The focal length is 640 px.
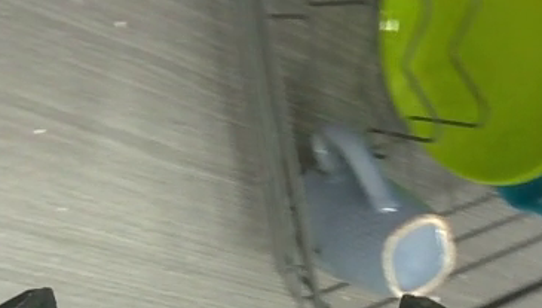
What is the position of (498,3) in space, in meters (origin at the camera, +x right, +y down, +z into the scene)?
(0.117, -0.076, 0.348)

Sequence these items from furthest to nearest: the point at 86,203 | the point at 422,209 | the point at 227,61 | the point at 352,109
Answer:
the point at 352,109
the point at 227,61
the point at 86,203
the point at 422,209

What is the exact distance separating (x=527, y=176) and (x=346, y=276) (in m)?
0.112

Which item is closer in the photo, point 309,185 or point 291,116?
point 309,185

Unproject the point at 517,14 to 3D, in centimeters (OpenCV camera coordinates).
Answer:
(12.5, -7.0, 34.2)

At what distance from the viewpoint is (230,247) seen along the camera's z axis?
1.341ft

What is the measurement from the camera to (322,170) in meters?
0.372

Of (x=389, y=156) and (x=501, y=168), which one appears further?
(x=389, y=156)

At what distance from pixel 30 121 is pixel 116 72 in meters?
0.054

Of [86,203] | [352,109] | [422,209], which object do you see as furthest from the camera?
[352,109]

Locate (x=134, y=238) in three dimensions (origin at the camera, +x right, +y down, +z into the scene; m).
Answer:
(-0.082, 0.051, 0.380)

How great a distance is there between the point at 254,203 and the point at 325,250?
7.2 cm

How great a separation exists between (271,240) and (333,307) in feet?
0.245

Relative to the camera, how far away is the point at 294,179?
41.9 cm

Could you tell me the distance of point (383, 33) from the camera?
42.1 centimetres

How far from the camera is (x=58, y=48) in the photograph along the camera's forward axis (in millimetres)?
346

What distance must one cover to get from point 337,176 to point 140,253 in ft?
0.419

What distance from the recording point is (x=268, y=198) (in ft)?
1.360

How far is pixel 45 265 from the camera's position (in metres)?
0.359

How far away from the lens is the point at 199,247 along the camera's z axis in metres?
0.399

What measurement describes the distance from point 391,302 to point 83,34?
0.940ft

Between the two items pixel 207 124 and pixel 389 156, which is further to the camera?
pixel 389 156

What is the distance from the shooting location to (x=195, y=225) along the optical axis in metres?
0.396
